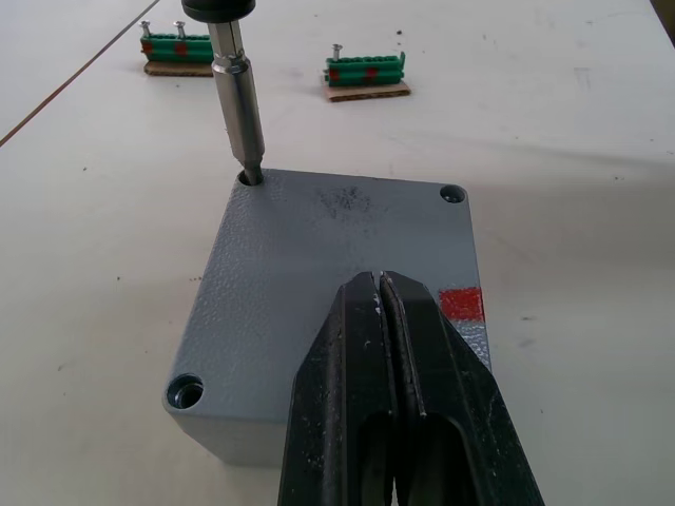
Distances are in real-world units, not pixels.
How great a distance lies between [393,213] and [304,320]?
0.142ft

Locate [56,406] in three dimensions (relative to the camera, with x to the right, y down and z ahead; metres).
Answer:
(-0.097, 0.053, 0.140)

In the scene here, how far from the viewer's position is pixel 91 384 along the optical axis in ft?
0.48

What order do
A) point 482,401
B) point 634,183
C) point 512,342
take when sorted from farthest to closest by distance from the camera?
1. point 634,183
2. point 512,342
3. point 482,401

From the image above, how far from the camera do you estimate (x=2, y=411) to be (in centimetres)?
13.9

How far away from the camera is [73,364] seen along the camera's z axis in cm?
14.9

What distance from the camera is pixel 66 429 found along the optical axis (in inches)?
5.35

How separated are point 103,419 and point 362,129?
18.3 centimetres

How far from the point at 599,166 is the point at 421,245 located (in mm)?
166

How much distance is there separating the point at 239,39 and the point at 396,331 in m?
0.08

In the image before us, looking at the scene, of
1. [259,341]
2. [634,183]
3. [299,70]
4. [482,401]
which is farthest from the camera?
[299,70]

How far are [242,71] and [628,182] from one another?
21.1cm

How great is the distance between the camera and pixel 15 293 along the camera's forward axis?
0.17 meters

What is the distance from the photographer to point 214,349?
96 millimetres

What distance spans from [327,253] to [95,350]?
0.10 m

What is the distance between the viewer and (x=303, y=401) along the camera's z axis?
0.06 meters

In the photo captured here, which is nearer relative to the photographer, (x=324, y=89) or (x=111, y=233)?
(x=111, y=233)

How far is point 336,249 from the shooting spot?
0.11m

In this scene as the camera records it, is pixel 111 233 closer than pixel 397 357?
No

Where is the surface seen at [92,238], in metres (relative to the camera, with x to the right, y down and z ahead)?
(-0.110, -0.006, 0.183)

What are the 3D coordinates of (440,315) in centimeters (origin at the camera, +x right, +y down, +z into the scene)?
(1.8, 1.1, 7.5)

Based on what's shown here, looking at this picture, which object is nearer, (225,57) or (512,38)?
(225,57)

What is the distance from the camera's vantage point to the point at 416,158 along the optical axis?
0.22 metres
